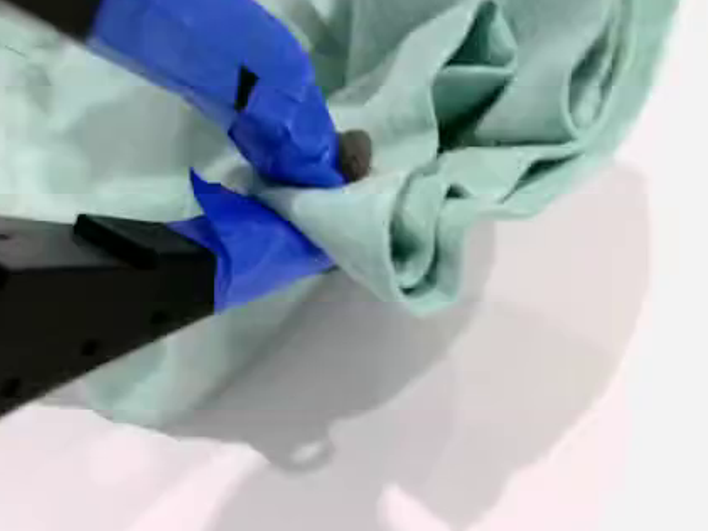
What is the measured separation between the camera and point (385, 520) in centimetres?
16.9

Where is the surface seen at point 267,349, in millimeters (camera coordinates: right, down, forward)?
(-23, 25, 202)

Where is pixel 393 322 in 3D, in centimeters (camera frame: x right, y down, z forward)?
(1.1, 1.7, 19.1)

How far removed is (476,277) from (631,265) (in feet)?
0.128

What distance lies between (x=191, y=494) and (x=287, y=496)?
2.6cm

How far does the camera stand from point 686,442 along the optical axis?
0.153 m

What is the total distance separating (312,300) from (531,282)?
2.41 inches

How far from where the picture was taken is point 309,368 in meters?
0.194

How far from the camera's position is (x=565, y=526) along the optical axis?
15.4 centimetres

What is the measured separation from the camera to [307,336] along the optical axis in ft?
0.654

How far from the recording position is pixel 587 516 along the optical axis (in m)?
0.154

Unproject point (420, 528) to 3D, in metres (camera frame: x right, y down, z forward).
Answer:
(0.015, 0.064, 0.165)

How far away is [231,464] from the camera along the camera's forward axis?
0.190 m

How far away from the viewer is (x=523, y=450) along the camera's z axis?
164 mm

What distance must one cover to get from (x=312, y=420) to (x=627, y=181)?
0.106m

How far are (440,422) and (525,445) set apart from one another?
0.82 inches

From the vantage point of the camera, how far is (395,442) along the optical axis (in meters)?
0.176
